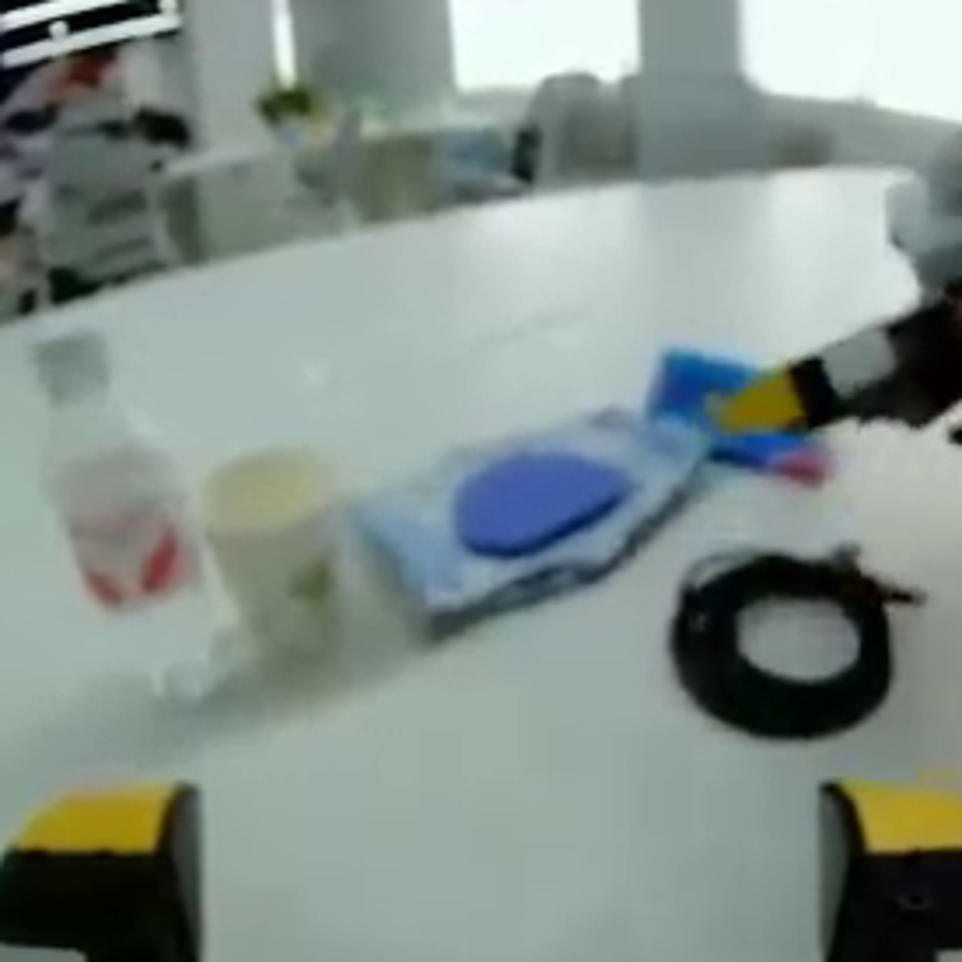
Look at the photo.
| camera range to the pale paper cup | 31.5cm. |
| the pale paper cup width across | 5.6cm. |
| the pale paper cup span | 9.3cm. |
